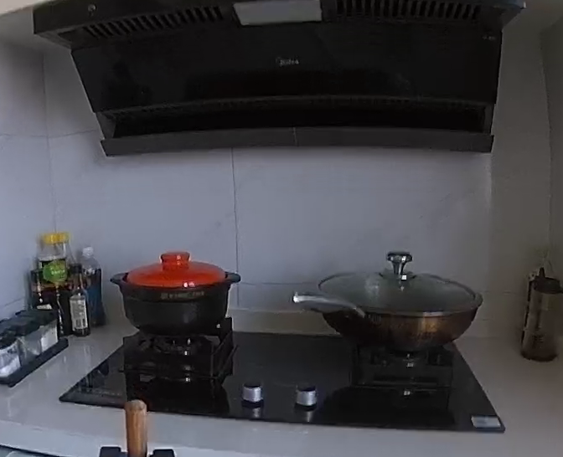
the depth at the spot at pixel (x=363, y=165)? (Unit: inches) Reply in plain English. From the lens, the spot at pixel (x=363, y=165) is about 47.1 inches away.
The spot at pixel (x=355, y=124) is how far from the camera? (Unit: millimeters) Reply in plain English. Relative to the camera, the spot at pixel (x=355, y=124) sits at a depth of 1098 millimeters.
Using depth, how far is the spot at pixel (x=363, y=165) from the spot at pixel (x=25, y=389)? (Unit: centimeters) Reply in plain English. Between the spot at pixel (x=363, y=165) and the spot at pixel (x=25, y=389), the distance is 87.5 centimeters.
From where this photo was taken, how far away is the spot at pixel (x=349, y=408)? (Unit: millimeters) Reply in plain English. The distance between the lens and the spot at pixel (x=349, y=408) is 807 millimeters.
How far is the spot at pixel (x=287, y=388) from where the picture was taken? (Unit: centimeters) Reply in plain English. The spot at pixel (x=287, y=388) lies at roughly 88.0 centimeters from the camera.
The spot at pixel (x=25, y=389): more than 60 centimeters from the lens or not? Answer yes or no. yes
